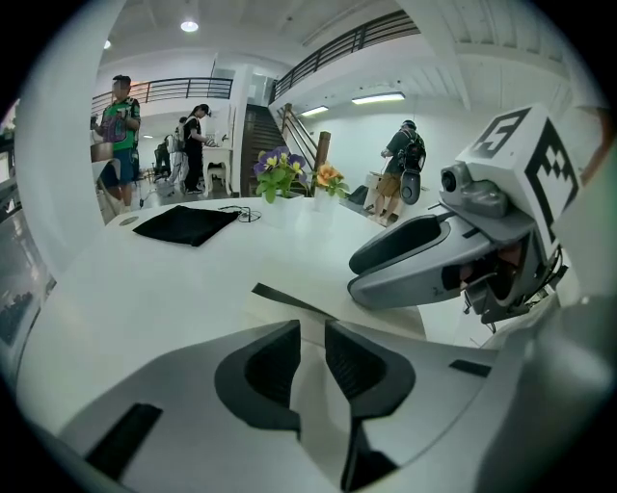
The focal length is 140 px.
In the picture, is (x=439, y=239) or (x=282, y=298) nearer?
(x=439, y=239)

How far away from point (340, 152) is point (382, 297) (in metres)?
4.060

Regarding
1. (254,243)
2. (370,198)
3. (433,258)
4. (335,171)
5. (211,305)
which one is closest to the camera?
(433,258)

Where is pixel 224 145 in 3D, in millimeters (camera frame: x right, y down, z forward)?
(-1318, -1610, 1778)

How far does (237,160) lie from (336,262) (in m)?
2.295

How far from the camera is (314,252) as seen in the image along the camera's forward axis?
24.2cm

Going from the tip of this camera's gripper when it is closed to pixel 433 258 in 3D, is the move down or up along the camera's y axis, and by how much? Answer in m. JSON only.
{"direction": "up", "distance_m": 0.048}

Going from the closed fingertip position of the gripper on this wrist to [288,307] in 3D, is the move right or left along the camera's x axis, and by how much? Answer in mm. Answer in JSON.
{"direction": "left", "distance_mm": 30}

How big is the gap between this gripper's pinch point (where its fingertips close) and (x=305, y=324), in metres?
0.031

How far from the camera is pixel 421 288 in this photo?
7.6cm

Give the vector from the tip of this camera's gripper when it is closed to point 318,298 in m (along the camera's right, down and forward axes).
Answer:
(0.002, 0.002, 0.050)

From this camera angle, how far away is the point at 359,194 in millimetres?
2945

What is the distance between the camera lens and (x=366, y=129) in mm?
2524

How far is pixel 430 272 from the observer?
0.228ft

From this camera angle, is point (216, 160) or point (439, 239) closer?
point (439, 239)

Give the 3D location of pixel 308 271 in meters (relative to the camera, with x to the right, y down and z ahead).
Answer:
(-0.002, 0.029, 0.200)

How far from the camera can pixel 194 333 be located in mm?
99

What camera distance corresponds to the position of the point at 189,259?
0.173 m

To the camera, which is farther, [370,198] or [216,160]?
[370,198]

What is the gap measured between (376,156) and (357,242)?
320.5 cm

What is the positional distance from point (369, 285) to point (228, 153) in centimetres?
252.7

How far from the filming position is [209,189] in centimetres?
202.6

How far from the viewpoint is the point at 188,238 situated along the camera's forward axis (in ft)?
0.641

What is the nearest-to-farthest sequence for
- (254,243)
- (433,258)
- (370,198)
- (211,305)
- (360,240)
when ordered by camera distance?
(433,258)
(211,305)
(254,243)
(360,240)
(370,198)

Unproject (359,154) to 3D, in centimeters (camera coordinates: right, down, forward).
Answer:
(110.7, -215.4, 284.9)

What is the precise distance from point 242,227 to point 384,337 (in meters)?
0.288

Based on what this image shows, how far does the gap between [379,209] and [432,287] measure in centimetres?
248.4
